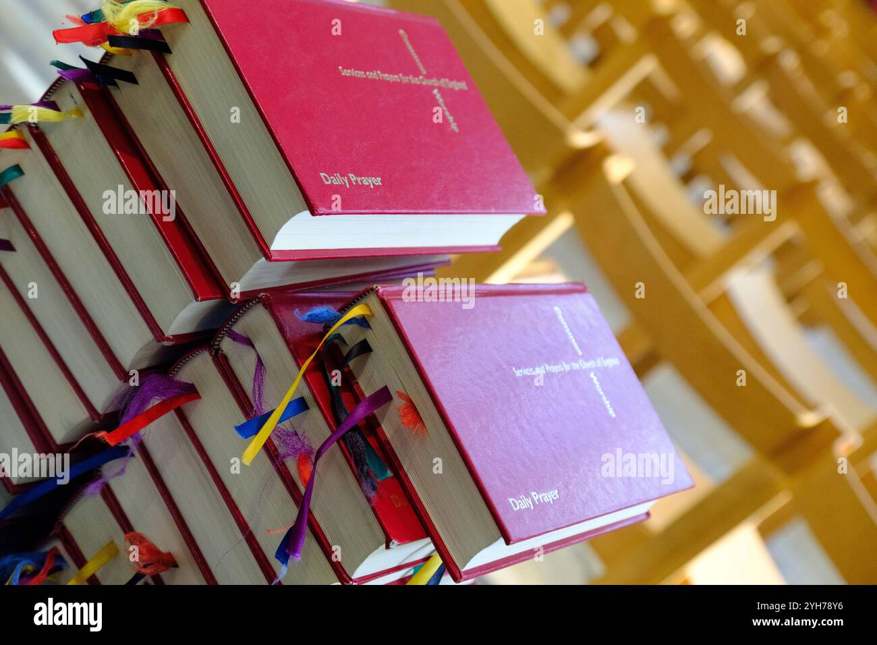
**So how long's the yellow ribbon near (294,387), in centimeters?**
It measures roughly 13.0 centimeters.

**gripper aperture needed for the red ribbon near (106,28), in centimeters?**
Roughly 0.8 centimeters.

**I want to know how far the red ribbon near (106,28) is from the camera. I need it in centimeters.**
Its depth is about 86.7 centimeters.

